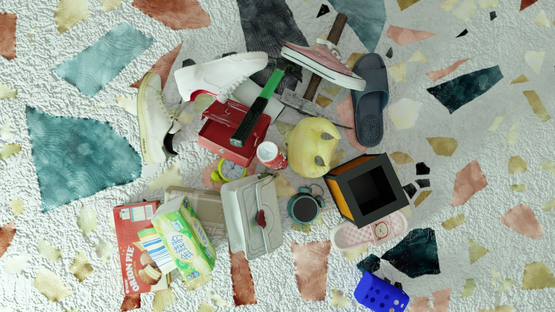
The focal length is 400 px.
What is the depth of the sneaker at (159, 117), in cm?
104.7
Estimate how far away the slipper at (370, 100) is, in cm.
108.9
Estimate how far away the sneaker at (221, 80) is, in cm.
99.5
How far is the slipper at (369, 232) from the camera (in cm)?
109.5
